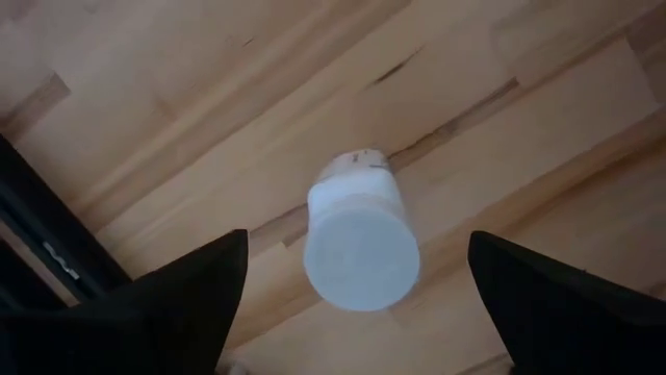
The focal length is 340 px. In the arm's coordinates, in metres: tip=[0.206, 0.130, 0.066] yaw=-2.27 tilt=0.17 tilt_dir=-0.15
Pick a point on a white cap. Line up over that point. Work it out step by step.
White cap: at (362, 250)
Going straight down, the gripper lands at: (366, 249)
Gap right in the picture ≈ -0.001 m
Gap up in the picture ≈ 0.000 m
Picture right, in the arm's axes = (cos(yaw), sin(yaw)) = (cos(-2.27), sin(-2.27)) = (-0.644, -0.765)
Picture up, in the arm's axes = (-sin(yaw), cos(yaw)) = (0.765, -0.644)
Move = gap right × picture right + gap up × picture up = -0.001 × (-0.644, -0.765) + 0.000 × (0.765, -0.644) = (0.001, 0.001) m
Target = tip + move = (0.206, 0.130) + (0.001, 0.001) = (0.207, 0.131) m
Length of the move = √(0.001² + 0.001²) = 0.001 m
Lined up before the move (within 0.02 m)? 0.001 < 0.02, so yes
